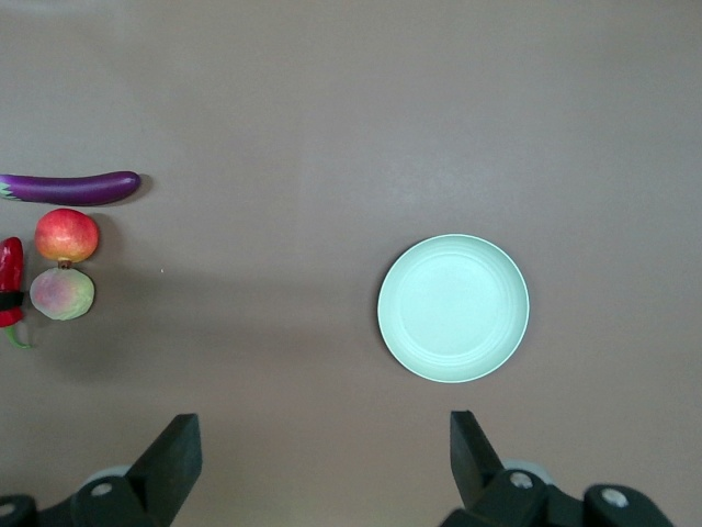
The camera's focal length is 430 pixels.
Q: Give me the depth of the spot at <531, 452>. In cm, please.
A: It's about 67.2cm away.
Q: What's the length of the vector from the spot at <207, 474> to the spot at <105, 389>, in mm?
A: Just about 215mm.
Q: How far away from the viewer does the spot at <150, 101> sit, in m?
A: Roughly 0.632m from the viewpoint.
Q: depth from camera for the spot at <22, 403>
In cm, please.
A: Maybe 68.3cm.
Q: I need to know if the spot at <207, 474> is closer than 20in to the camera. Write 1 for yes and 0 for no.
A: 0
